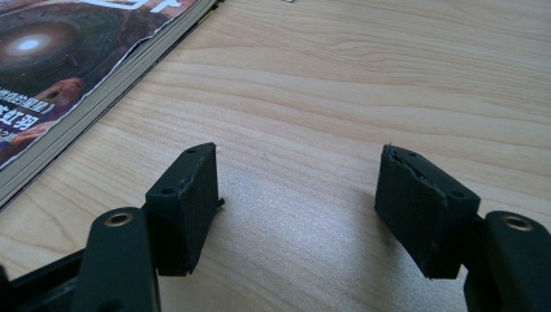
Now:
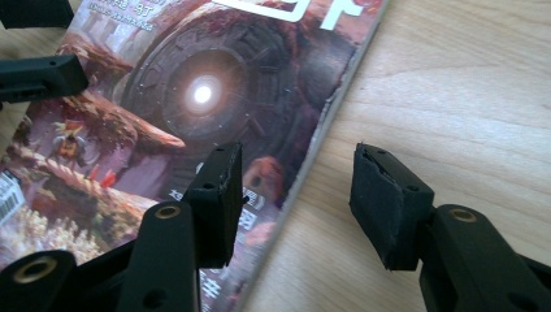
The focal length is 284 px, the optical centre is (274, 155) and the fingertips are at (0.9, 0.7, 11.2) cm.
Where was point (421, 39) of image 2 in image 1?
[226, 33]
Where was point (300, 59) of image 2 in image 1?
[128, 25]
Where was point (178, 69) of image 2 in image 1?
[12, 30]
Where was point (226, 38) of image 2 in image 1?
[71, 16]
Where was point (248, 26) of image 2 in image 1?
[94, 11]
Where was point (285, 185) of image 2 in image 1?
[81, 93]
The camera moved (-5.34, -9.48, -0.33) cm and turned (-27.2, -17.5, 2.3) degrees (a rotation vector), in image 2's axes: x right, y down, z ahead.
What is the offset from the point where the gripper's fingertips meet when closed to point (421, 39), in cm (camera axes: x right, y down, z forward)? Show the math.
Same point in image 1: (226, 33)
Lens distortion: small
Corrected for the turn = (226, 33) rotated by (27.2, 17.5, -2.3) degrees = (303, -185)
Shift in y = -185 - 39 = -224 px
Pixels from centre = -185 - 155 = -340 px
Depth = (focal length * move down - pixels from centre * move ahead) / shift = (284 * (-9.48) - (-340) * (-0.33)) / (-224) = (-2692.32 - 112.2) / (-224) = -2804.52 / (-224) = 12.5 cm
Right of the camera = (x - centre x) * depth / focal length = (421 - 274) * 12.5 / 284 = 6.5 cm
Down from the camera = (y - centre y) * depth / focal length = (39 - 155) * 12.5 / 284 = -5.1 cm
Offset = (right, down, depth) - fingertips = (6.5, -5.1, 12.5) - (0.9, 0.7, 11.2) = (5.6, -5.8, 1.3) cm
If I closed now, would that point be between the fingertips? no
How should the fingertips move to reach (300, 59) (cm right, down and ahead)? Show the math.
Same point in image 1: (128, 25)
Lens distortion: small
Corrected for the turn = (128, 25) rotated by (27.2, 17.5, -2.3) degrees = (181, -159)
Shift in y = -159 - 59 = -218 px
Pixels from centre = -159 - 155 = -314 px
Depth = (focal length * move down - pixels from centre * move ahead) / shift = (284 * (-9.48) - (-314) * (-0.33)) / (-218) = (-2692.32 - 103.62) / (-218) = -2795.94 / (-218) = 12.8 cm
Right of the camera = (x - centre x) * depth / focal length = (300 - 274) * 12.8 / 284 = 1.2 cm
Down from the camera = (y - centre y) * depth / focal length = (59 - 155) * 12.8 / 284 = -4.3 cm
Offset = (right, down, depth) - fingertips = (1.2, -4.3, 12.8) - (0.9, 0.7, 11.2) = (0.3, -5.0, 1.6) cm
If I closed now, would that point be between the fingertips? no
